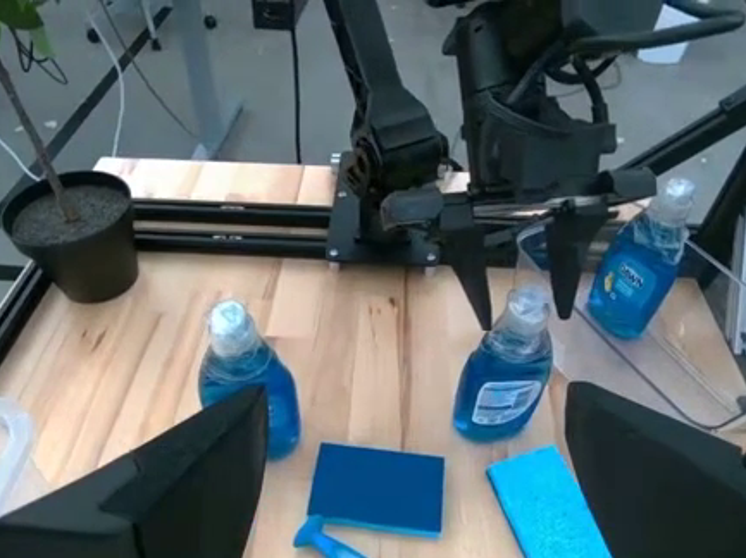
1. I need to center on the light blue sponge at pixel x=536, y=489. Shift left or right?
Easy: right.
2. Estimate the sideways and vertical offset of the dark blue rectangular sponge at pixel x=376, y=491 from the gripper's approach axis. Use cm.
Shift 1 centimetre to the left and 23 centimetres down.
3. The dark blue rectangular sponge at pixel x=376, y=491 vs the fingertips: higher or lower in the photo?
The dark blue rectangular sponge at pixel x=376, y=491 is lower in the photo.
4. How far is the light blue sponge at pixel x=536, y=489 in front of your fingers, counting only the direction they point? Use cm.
Still 27 centimetres.
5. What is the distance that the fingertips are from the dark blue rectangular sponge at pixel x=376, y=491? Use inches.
14 inches from the fingertips.
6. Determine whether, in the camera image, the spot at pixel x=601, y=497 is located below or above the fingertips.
The spot at pixel x=601, y=497 appears below the fingertips in the camera image.
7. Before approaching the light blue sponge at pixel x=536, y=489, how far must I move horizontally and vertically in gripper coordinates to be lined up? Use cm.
The sideways and vertical offset from the gripper's axis to the light blue sponge at pixel x=536, y=489 is 12 centimetres right and 23 centimetres down.
